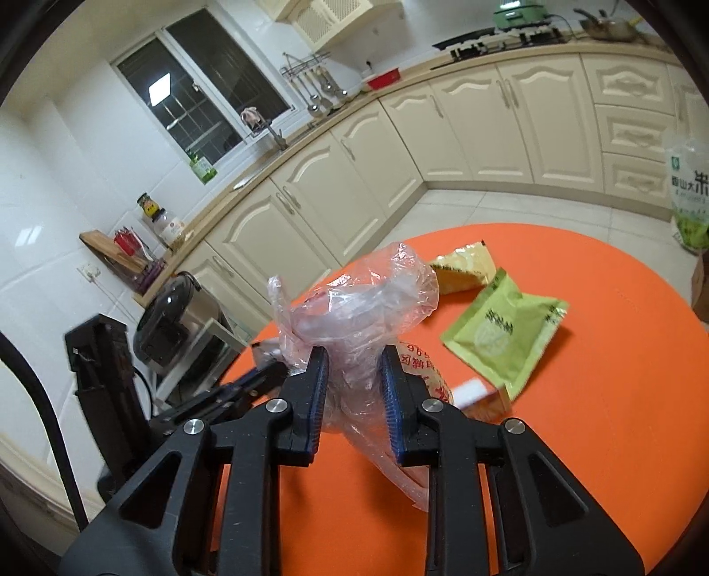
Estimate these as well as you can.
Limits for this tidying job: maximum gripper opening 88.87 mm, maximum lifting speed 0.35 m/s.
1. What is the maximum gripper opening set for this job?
The maximum gripper opening is 88.87 mm.
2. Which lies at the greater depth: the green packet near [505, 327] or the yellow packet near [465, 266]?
The yellow packet is the farther one.
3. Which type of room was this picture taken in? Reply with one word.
Kitchen
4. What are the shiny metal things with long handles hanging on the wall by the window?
Cooking utensils
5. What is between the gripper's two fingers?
A clear plastic bag
